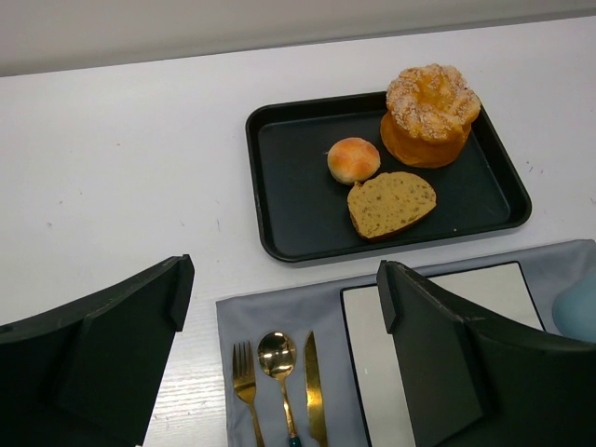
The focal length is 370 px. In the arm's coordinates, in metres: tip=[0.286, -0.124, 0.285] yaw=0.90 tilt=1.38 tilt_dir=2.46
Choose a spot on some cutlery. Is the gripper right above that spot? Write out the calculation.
Cutlery: at (277, 358)
Going straight down, the gripper lands at: (284, 361)
Gap right in the picture ≈ -0.008 m
Gap up in the picture ≈ 0.004 m
Picture right, in the arm's axes = (cos(yaw), sin(yaw)) = (cos(0.90), sin(0.90)) = (0.622, 0.783)
Picture up, in the arm's axes = (-sin(yaw), cos(yaw)) = (-0.783, 0.622)
Move = gap right × picture right + gap up × picture up = -0.008 × (0.622, 0.783) + 0.004 × (-0.783, 0.622) = (-0.008, -0.004) m
Goal = tip + move = (0.286, -0.124) + (-0.008, -0.004) = (0.278, -0.128) m
Length of the move = √((-0.008)² + (-0.004)²) = 0.009 m
Lined up (within 0.02 m)? 0.009 < 0.02, so yes
